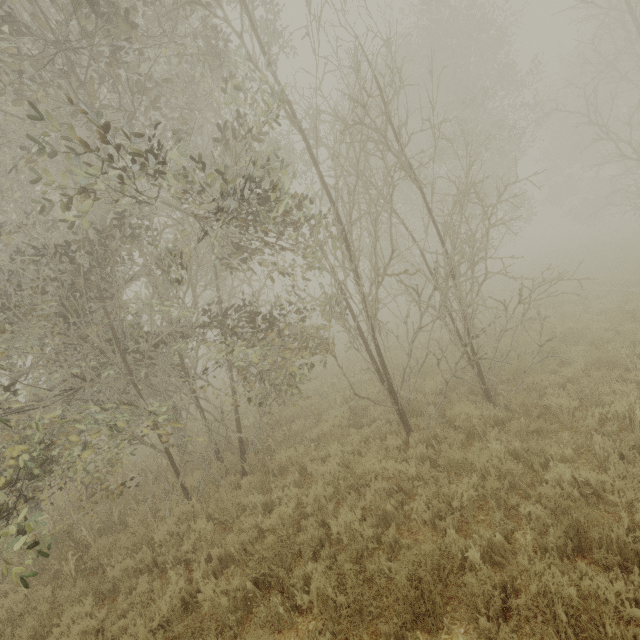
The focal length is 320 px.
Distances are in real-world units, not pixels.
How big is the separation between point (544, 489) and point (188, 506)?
19.8 ft

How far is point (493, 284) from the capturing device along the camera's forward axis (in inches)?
794

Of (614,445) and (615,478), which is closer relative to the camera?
(615,478)

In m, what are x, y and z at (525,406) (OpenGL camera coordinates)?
(3.91, -1.65, -6.09)

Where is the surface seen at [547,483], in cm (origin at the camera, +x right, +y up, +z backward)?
(318, -229, -448)

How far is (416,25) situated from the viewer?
16.3 meters

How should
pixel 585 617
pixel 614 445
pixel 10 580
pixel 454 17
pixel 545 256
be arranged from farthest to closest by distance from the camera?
pixel 545 256 → pixel 454 17 → pixel 10 580 → pixel 614 445 → pixel 585 617

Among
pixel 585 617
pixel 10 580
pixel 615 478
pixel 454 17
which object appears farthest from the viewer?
pixel 454 17

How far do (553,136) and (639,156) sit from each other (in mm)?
20684

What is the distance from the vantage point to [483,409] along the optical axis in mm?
6445

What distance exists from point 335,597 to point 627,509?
11.2ft

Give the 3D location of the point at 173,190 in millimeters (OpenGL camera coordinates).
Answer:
(-1989, 1758, -4344)

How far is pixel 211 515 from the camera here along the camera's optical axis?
6.35 meters

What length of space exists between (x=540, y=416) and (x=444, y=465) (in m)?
2.13

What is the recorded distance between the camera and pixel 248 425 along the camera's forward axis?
9.85m

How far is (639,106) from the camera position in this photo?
10.7m

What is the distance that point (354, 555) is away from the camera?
13.6 ft

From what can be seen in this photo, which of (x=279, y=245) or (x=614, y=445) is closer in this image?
(x=614, y=445)

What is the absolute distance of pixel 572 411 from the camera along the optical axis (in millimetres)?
6008

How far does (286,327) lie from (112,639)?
5.55 m

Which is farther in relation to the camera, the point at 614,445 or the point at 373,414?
the point at 373,414

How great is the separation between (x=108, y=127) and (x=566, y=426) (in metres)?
8.13

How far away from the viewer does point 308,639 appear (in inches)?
137
